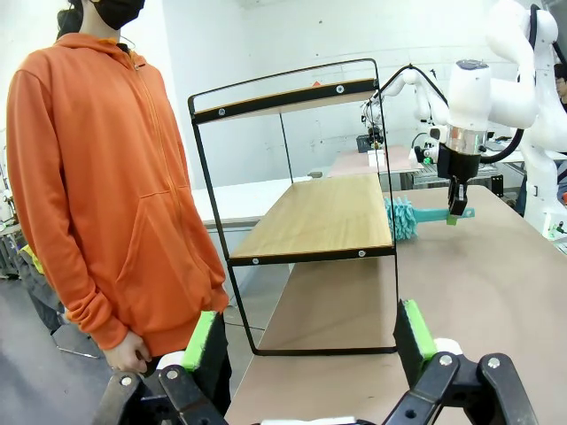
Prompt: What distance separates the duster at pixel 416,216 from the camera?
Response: 69.6 cm

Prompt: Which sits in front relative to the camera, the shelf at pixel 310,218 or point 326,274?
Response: the shelf at pixel 310,218

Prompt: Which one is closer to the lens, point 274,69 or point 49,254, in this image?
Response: point 49,254

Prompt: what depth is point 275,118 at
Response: 352.1 cm

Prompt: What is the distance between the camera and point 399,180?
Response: 241.5 cm

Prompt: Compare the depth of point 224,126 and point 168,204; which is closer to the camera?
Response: point 168,204

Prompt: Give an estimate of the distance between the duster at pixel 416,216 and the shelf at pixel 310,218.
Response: 34.3 cm

